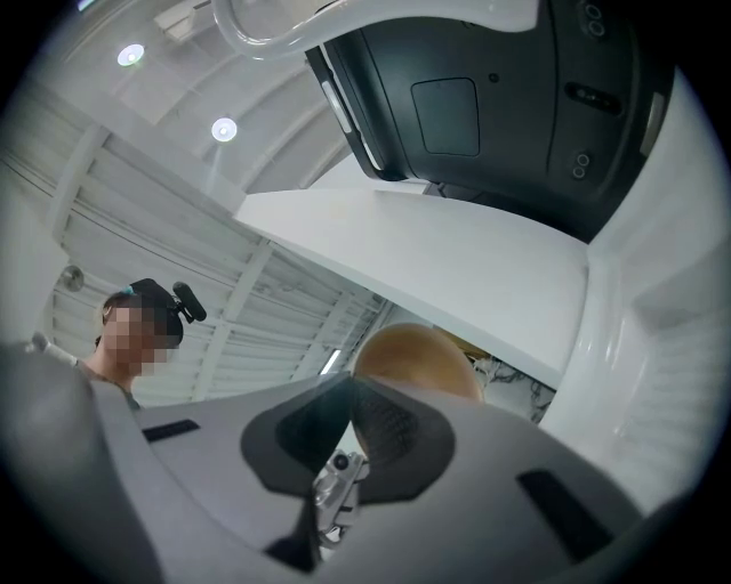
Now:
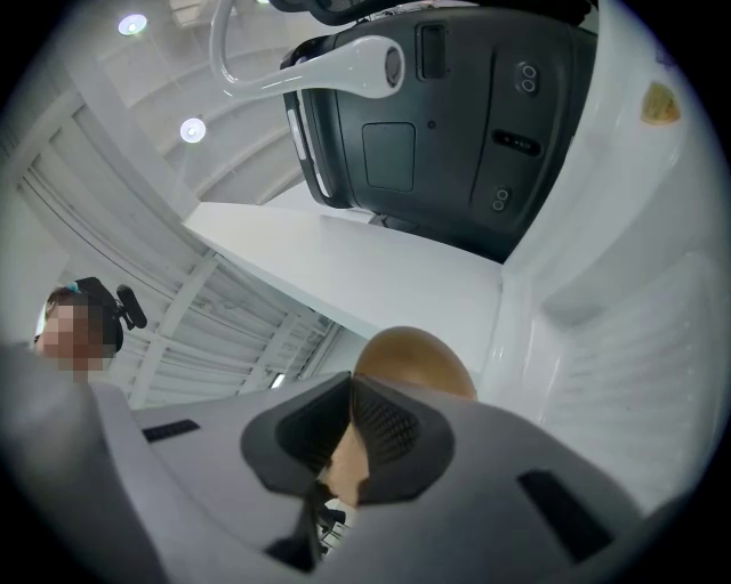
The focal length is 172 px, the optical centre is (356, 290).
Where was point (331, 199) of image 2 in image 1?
[383, 171]
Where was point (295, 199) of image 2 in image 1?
[341, 176]
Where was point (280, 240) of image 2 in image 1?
[335, 222]
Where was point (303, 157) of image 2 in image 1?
[348, 131]
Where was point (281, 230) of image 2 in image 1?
[334, 212]
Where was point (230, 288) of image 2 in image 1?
[286, 271]
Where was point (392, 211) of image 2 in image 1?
[456, 179]
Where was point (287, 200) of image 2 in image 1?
[333, 179]
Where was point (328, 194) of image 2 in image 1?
[379, 166]
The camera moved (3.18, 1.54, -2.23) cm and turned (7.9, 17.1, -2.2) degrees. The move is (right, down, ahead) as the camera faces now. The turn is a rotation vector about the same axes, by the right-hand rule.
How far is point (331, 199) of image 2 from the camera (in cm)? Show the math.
Same point in image 1: (383, 171)
Lens distortion: too large to triangulate
Depth ≈ 49.8 cm
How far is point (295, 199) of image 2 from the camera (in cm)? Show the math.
Same point in image 1: (341, 176)
Lens distortion: too large to triangulate
Depth ≈ 246.7 cm
